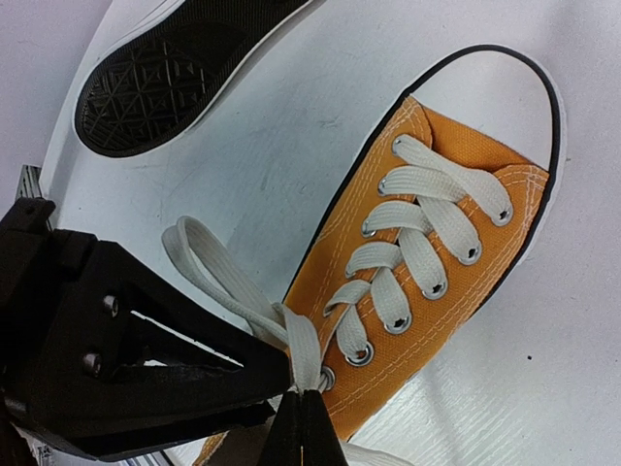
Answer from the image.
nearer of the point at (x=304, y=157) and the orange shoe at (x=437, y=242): orange shoe at (x=437, y=242)
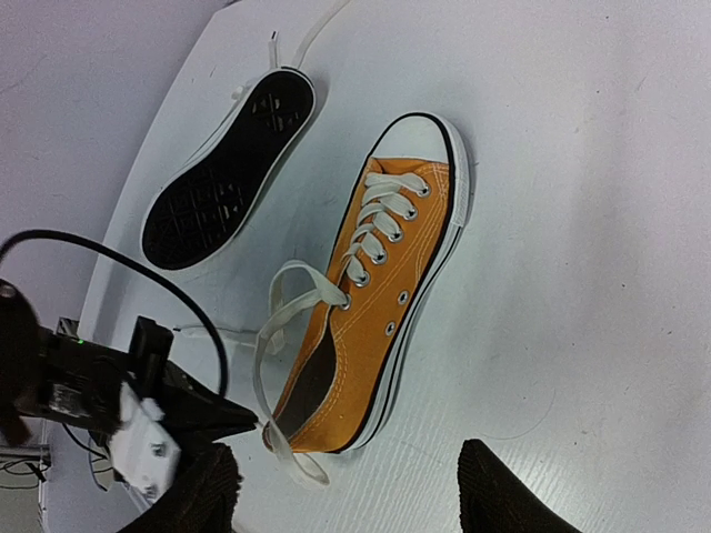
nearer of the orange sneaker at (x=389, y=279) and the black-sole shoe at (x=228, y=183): orange sneaker
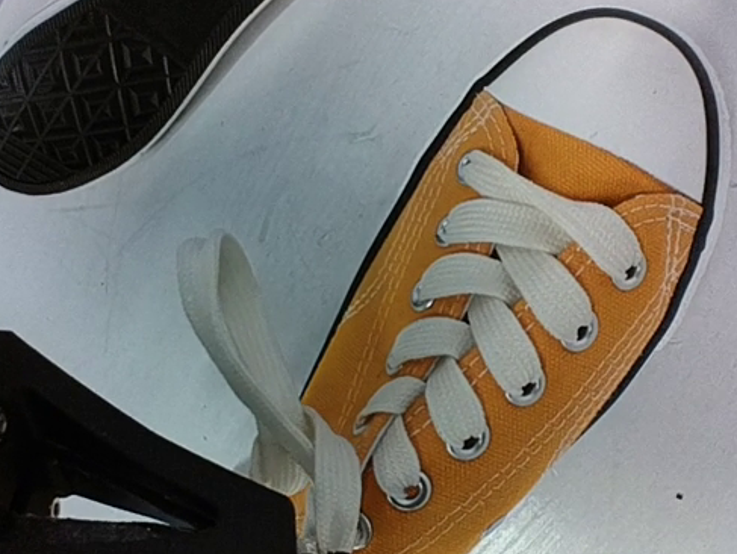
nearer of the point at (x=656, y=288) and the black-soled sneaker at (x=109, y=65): point at (x=656, y=288)
